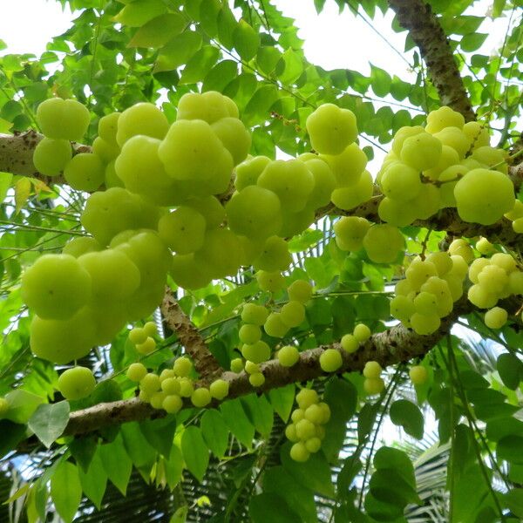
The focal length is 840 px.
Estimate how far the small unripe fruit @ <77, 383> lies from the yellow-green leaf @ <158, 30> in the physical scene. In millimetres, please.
207 mm or so.
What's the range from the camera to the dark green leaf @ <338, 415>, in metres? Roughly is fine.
It's 0.50 m away.
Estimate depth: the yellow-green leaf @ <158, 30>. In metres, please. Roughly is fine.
Close to 0.47 m.
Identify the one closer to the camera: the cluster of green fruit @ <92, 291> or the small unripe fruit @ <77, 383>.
The cluster of green fruit is in front.
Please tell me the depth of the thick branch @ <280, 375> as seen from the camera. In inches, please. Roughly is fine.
Around 20 in.
